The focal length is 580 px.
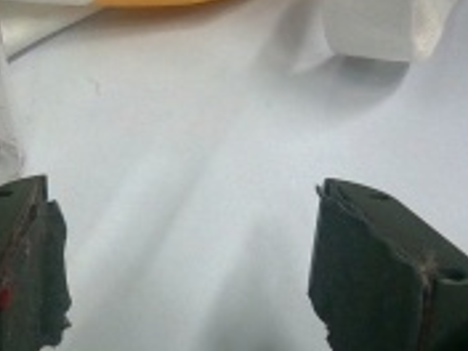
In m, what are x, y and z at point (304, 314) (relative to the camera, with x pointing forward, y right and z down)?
(0.126, 0.014, 0.030)

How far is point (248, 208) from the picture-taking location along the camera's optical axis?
14.1cm

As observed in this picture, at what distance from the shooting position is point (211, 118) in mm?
158

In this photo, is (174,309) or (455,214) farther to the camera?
(455,214)

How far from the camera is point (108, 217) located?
133mm

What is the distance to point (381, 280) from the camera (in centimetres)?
8.1

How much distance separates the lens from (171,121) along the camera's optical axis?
155 millimetres

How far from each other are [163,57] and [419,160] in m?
0.07

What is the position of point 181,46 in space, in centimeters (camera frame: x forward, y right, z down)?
(17.4, -1.6, -3.8)

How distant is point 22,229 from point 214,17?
0.412 feet

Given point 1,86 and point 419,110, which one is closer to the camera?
point 1,86

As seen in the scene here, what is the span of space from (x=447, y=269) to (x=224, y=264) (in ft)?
0.21

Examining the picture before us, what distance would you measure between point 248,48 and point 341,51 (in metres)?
0.03

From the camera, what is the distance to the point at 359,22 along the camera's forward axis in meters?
0.16

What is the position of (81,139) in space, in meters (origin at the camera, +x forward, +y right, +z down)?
(0.146, -0.040, -0.009)

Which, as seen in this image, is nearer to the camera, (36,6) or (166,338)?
(166,338)

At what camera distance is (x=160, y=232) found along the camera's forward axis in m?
0.13

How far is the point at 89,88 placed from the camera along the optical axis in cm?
15.8

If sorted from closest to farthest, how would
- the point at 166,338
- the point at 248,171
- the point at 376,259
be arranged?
the point at 376,259
the point at 166,338
the point at 248,171

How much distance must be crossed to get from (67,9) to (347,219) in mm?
113

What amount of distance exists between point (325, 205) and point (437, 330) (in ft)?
0.09

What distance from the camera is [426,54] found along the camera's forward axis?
170mm

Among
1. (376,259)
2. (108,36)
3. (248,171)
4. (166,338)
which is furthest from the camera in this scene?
(108,36)
